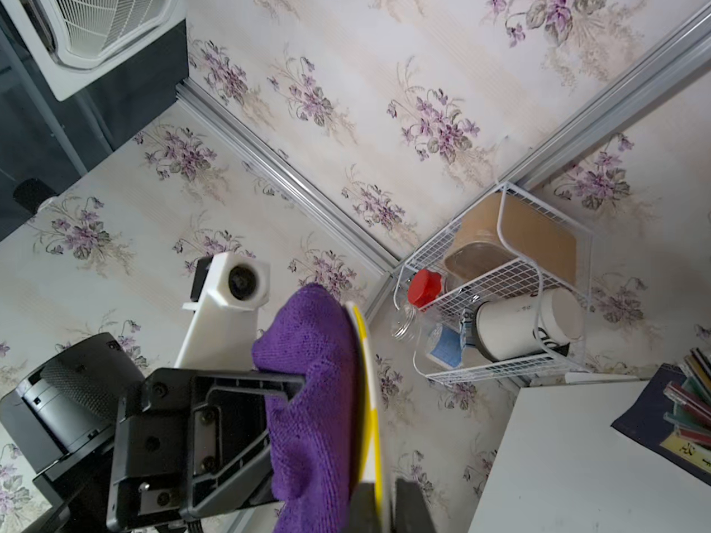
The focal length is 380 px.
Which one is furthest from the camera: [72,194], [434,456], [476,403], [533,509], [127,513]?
[476,403]

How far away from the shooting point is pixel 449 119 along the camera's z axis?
52.3 centimetres

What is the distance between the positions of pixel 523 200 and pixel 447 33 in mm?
208

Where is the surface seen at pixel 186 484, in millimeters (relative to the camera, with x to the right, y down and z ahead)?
(-82, 99, 183)

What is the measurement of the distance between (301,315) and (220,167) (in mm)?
678

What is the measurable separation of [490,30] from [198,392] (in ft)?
1.45

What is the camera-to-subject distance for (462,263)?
509mm

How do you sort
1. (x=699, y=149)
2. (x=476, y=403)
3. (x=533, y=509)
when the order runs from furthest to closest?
(x=476, y=403) > (x=533, y=509) > (x=699, y=149)

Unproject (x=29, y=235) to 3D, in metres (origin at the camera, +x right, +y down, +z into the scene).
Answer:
(-0.513, -0.044, 0.634)

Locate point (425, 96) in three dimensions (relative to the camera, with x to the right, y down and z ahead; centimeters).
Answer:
(9.7, -21.4, 52.0)

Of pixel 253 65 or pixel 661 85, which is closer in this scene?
pixel 661 85

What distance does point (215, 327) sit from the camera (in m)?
0.23

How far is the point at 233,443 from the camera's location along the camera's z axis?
19.1cm

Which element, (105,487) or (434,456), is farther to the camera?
(434,456)

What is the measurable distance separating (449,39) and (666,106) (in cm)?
24.0

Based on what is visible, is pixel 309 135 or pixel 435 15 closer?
pixel 435 15

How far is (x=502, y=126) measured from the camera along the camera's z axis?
0.49m

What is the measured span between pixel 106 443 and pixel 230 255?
0.13 meters

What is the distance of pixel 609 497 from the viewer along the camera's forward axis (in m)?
0.50

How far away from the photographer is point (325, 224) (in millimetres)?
810

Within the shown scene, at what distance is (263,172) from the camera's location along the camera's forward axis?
796 mm

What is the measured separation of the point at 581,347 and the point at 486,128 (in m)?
0.29

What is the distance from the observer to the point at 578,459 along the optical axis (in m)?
0.58
